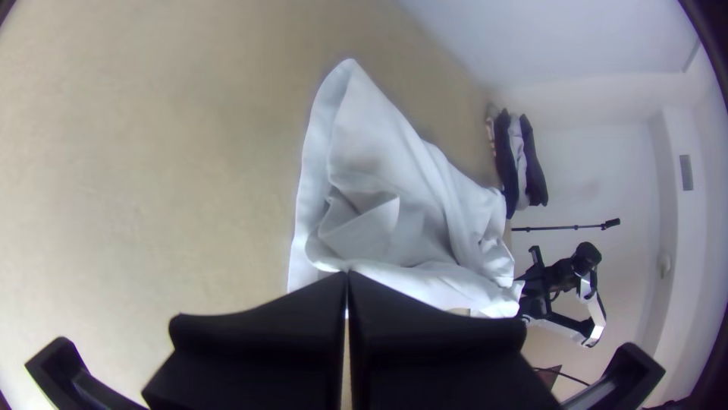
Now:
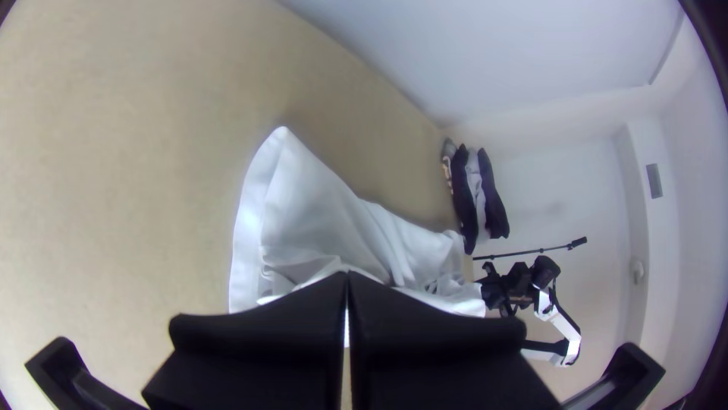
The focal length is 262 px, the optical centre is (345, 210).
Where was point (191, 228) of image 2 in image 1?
[263, 140]
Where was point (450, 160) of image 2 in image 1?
[494, 122]
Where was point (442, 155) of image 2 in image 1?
[486, 116]
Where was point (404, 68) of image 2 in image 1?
[448, 31]
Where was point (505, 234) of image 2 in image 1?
[544, 202]
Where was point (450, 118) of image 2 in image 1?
[492, 85]
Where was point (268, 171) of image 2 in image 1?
[336, 97]
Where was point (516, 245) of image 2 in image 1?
[551, 219]
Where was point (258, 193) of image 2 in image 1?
[327, 115]
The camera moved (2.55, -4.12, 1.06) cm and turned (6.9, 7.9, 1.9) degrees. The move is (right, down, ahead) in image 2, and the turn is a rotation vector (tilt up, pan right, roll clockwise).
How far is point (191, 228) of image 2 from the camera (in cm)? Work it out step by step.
Match in image 1: (263, 140)
Lens distortion: too large to triangulate
Depth ≈ 16.9 cm
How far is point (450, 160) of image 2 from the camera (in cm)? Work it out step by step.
Match in image 1: (494, 122)
Lens distortion: too large to triangulate
Depth ≈ 70.9 cm
